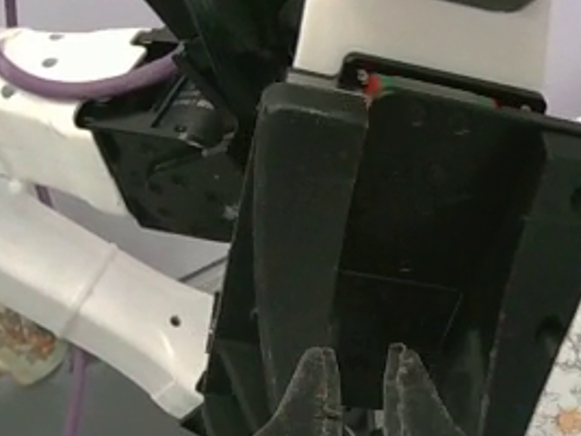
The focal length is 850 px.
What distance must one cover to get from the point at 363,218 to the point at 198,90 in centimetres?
11.6

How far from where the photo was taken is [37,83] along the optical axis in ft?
1.127

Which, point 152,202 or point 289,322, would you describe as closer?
point 289,322

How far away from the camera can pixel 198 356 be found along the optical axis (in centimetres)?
49.1

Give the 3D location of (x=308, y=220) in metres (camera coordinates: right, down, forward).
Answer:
(0.004, 0.001, 0.179)

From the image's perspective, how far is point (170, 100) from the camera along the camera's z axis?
0.323 meters

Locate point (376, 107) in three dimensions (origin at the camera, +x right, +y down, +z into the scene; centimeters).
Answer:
(1.9, -2.4, 18.3)

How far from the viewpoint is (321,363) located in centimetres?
13.4

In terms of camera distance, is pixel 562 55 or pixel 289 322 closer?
pixel 289 322

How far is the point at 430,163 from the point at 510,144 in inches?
0.72

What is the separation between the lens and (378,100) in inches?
7.20

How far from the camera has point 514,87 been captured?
0.640ft

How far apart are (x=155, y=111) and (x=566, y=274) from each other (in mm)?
181

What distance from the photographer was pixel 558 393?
53.0 centimetres

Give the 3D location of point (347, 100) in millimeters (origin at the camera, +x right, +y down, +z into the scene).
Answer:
(12, -24, 177)

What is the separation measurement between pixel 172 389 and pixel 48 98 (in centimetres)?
20.7

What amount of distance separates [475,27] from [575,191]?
1.71 inches

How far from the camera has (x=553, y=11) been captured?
69.5 cm

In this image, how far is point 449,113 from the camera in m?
0.184

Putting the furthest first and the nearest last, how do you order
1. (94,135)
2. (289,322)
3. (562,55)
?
1. (562,55)
2. (94,135)
3. (289,322)

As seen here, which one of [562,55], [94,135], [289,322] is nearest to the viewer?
[289,322]

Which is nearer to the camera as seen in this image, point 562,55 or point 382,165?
point 382,165

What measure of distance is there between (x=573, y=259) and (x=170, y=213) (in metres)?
0.187
